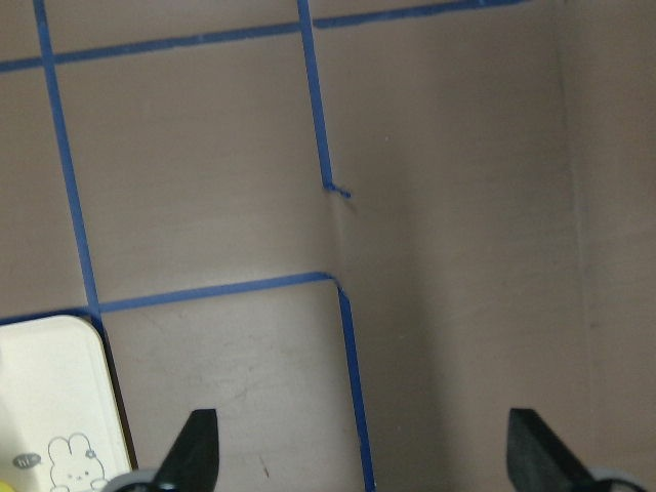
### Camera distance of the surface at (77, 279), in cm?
About 45.2 cm from the camera.

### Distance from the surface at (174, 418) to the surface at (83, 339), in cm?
approx 11.7 cm

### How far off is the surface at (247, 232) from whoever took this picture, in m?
Its depth is about 0.454 m.

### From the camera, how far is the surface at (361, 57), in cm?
Estimated at 44.3 cm.

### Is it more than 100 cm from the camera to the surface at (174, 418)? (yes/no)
no

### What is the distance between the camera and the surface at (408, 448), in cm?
48.3 cm or so.

